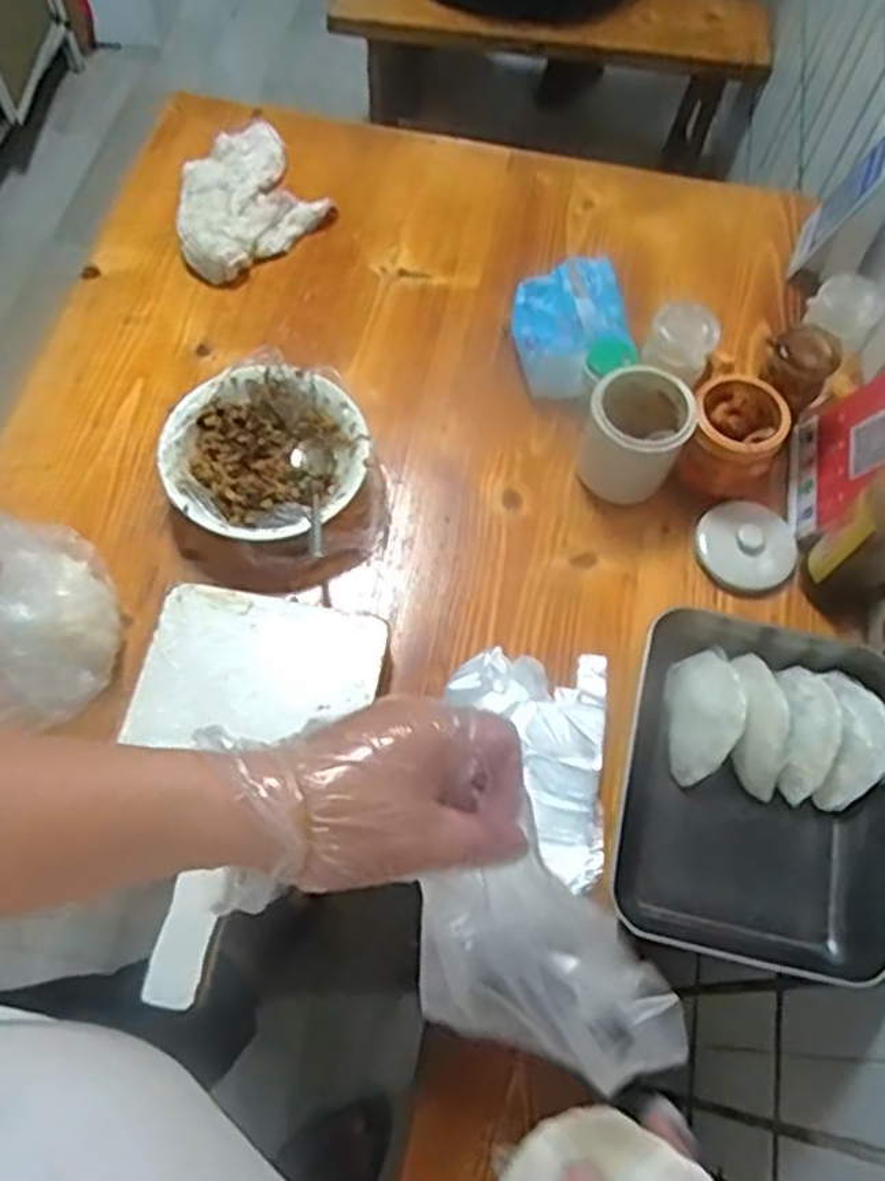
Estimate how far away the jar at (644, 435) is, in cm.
77.5
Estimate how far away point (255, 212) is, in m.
0.916
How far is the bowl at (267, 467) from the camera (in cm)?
77.7
